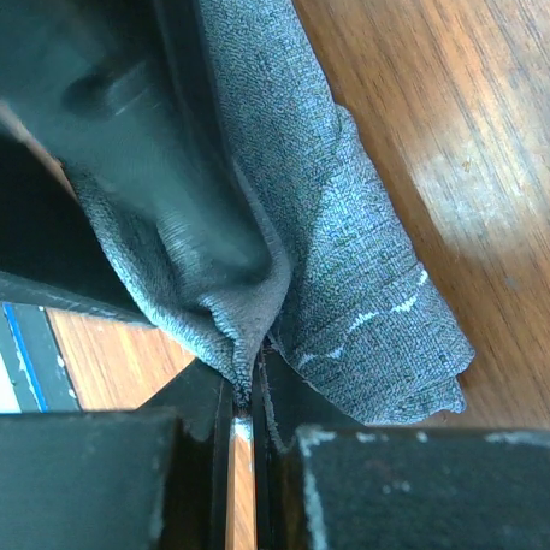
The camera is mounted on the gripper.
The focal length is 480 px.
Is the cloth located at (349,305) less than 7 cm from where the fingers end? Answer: Yes
